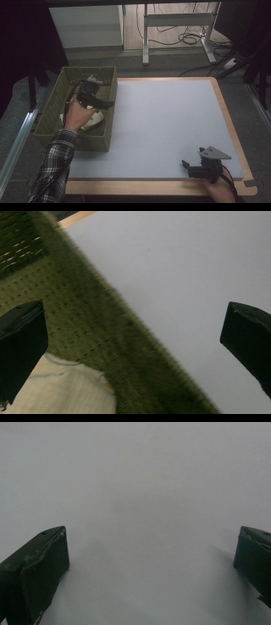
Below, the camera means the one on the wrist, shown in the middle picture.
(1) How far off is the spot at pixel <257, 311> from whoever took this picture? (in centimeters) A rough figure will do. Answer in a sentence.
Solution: In camera coordinates, the spot at pixel <257, 311> has a depth of 8 centimeters.
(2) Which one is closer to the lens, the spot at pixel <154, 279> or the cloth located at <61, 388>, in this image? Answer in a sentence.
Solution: Comparing the spot at pixel <154, 279> with the cloth located at <61, 388>, the nearer to the camera is the cloth located at <61, 388>.
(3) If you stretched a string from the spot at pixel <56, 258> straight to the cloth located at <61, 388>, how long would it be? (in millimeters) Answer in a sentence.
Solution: The straight-line distance between the spot at pixel <56, 258> and the cloth located at <61, 388> is 175 millimeters.
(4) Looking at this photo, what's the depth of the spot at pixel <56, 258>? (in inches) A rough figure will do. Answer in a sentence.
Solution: Measured from the camera, the spot at pixel <56, 258> is 10 inches away.
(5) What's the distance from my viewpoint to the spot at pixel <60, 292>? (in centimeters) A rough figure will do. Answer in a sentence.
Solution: Looking through the camera, the spot at pixel <60, 292> is about 26 centimeters away.
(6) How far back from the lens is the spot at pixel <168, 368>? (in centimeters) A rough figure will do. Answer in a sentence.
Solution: In this image, the depth of the spot at pixel <168, 368> is roughly 12 centimeters.
